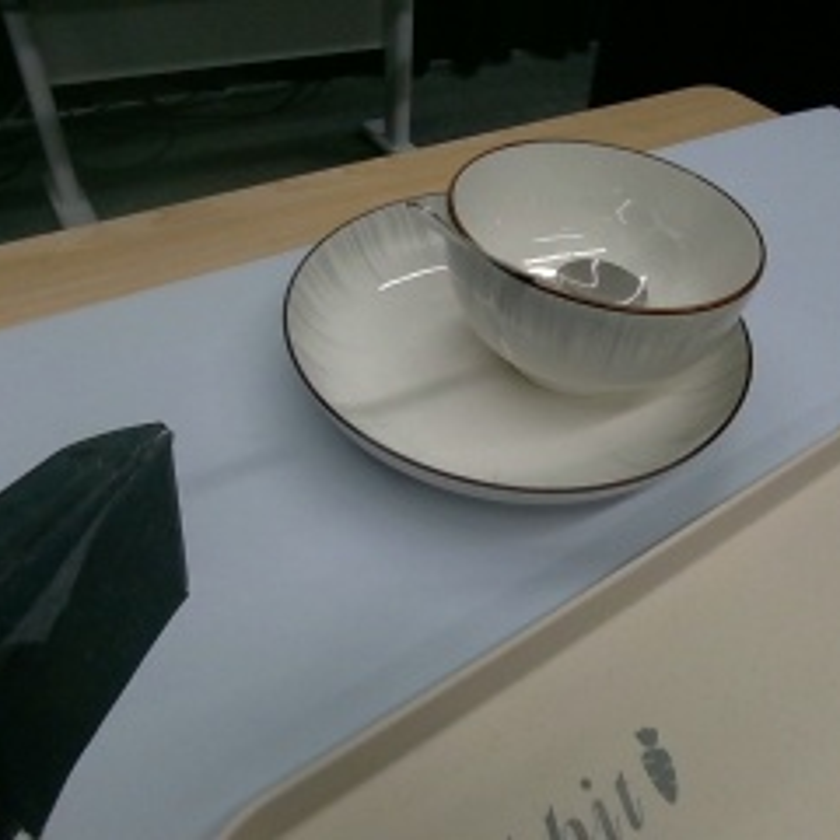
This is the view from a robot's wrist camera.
Query: Measured against the saucer at [428, 400], does the bowl at [603, 250] sit left or right in the frame?
Result: right
Query: On the screen, to get to the saucer at [428, 400], which vertical direction does the bowl at [603, 250] need to take?
Result: down
Query: Assess: is the bowl at [603, 250] too wide for a finger spread of 5 centimetres? Answer yes or no.
Result: Yes.
